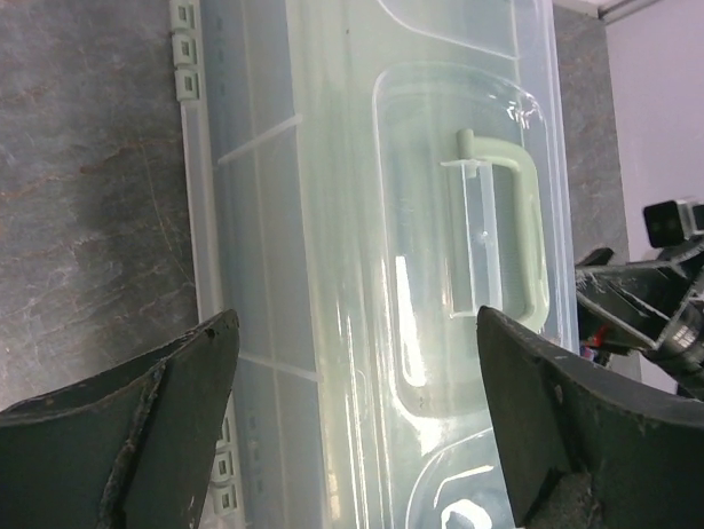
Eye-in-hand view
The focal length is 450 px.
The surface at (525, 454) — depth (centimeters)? 10.3 cm.
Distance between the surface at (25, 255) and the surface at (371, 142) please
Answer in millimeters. 252 mm.
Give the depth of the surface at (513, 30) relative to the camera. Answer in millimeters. 258 mm.
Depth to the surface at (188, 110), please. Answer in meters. 0.362 m.
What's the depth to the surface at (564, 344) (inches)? 10.7 in.
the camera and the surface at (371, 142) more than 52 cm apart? No.
